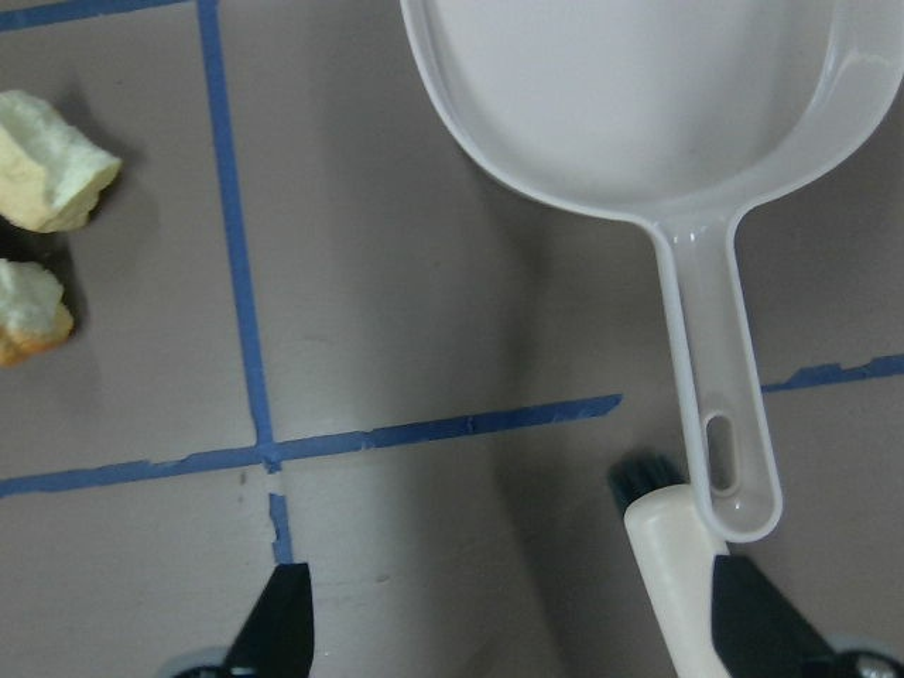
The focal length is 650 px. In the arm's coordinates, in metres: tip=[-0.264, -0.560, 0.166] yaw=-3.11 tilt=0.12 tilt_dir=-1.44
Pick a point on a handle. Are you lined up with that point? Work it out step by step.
Handle: at (723, 415)
Spot straight below the gripper: (487, 456)
Error right in the image ~ 0.092 m
Error up in the image ~ 0.027 m
Image right, in the arm's axes = (cos(yaw), sin(yaw)) = (cos(-3.11), sin(-3.11)) = (-1.000, -0.032)
Image up, in the arm's axes = (-sin(yaw), cos(yaw)) = (0.032, -1.000)
Move = error right * image right + error up * image up = 0.092 * (-1.000, -0.032) + 0.027 * (0.032, -1.000) = (-0.091, -0.030) m
New position = tip + move = (-0.264, -0.560) + (-0.091, -0.030) = (-0.355, -0.590) m
Length of the move = sqrt((-0.091)**2 + (-0.030)**2) = 0.096 m
Lined up (within 0.02 m)? 0.096 >= 0.02, so no
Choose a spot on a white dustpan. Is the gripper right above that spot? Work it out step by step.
White dustpan: at (667, 116)
Spot straight below the gripper: (487, 456)
Error right in the image ~ 0.091 m
Error up in the image ~ 0.170 m
Image right, in the arm's axes = (cos(yaw), sin(yaw)) = (cos(-3.11), sin(-3.11)) = (-1.000, -0.032)
Image up, in the arm's axes = (-sin(yaw), cos(yaw)) = (0.032, -1.000)
Move = error right * image right + error up * image up = 0.091 * (-1.000, -0.032) + 0.170 * (0.032, -1.000) = (-0.086, -0.173) m
New position = tip + move = (-0.264, -0.560) + (-0.086, -0.173) = (-0.350, -0.733) m
Length of the move = sqrt((-0.086)**2 + (-0.173)**2) = 0.193 m
Lined up (within 0.02 m)? 0.193 >= 0.02, so no
